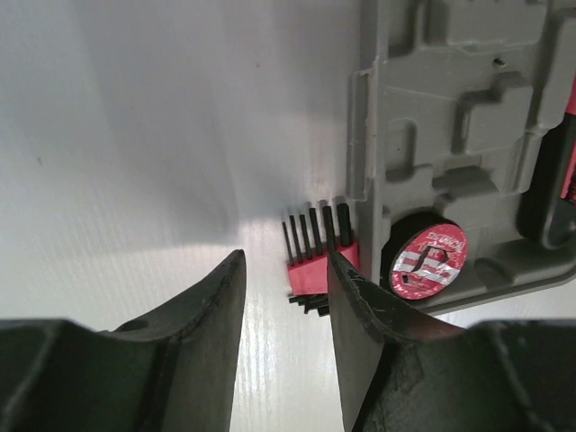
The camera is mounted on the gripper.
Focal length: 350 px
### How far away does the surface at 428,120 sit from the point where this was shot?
roughly 143 mm

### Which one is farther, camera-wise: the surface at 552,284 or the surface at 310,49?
the surface at 552,284

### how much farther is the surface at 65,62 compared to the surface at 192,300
roughly 21 mm

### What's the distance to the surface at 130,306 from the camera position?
roughly 163 mm

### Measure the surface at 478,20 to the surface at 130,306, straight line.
roughly 181 mm

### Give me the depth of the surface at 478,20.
roughly 116 mm

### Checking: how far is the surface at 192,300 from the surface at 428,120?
roughly 115 mm

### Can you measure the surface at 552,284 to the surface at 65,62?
roughly 241 mm

